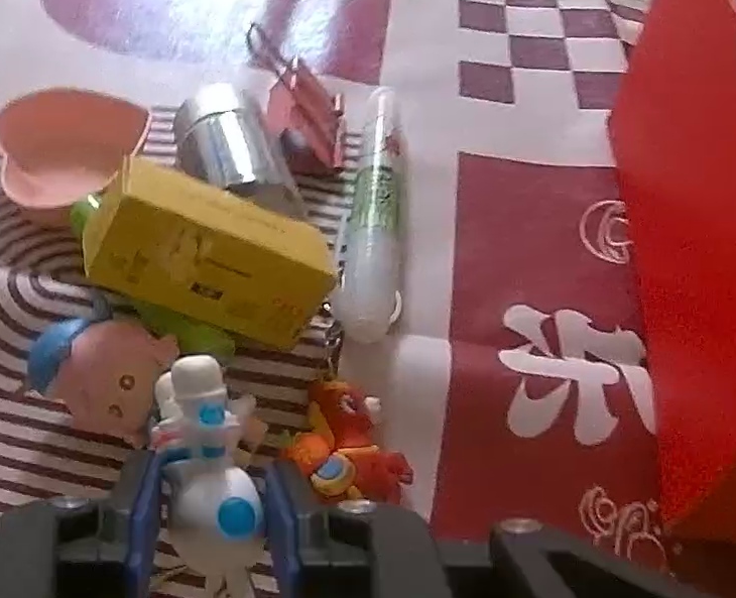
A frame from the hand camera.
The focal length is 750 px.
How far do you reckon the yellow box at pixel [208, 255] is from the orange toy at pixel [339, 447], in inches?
It's about 2.7 in.
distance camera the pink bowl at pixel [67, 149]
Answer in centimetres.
Roughly 29.3 cm.
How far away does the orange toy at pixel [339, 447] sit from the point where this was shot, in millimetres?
About 221 mm from the camera.
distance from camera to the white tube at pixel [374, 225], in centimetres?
26.6 cm or so.
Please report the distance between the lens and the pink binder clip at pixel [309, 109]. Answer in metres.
That's 0.304 m.
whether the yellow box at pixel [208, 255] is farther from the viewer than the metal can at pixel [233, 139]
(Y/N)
N.
